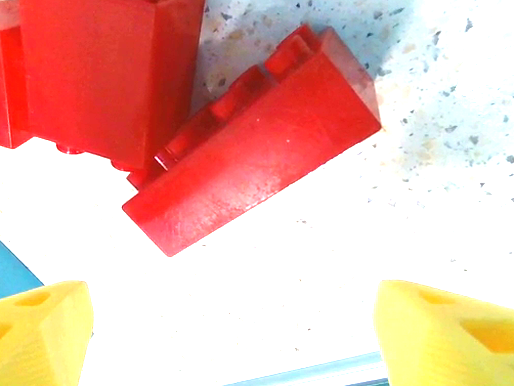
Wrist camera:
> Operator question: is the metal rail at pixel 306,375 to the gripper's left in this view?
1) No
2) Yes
1
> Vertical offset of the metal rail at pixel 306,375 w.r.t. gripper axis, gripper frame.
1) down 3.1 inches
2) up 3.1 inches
1
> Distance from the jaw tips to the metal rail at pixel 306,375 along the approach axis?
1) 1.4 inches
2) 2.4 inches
1
